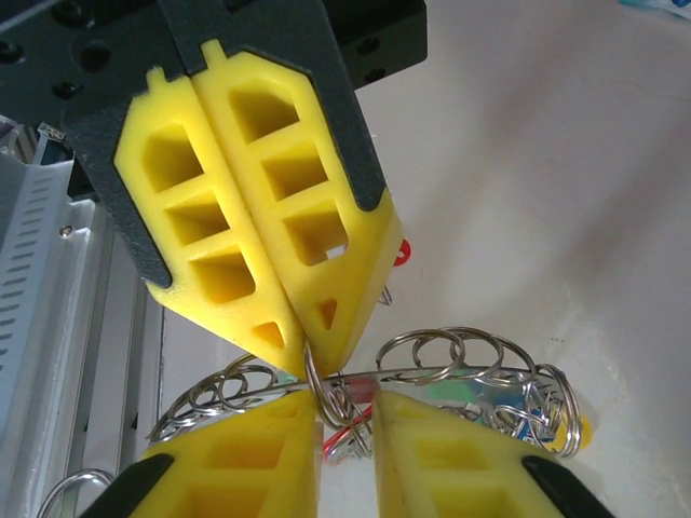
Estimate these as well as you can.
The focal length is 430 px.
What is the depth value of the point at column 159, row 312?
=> Maybe 277 millimeters.
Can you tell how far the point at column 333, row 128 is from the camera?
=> The depth is 77 millimeters.
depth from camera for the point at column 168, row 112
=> About 78 millimeters.
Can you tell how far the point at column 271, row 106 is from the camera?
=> Its depth is about 81 millimeters.
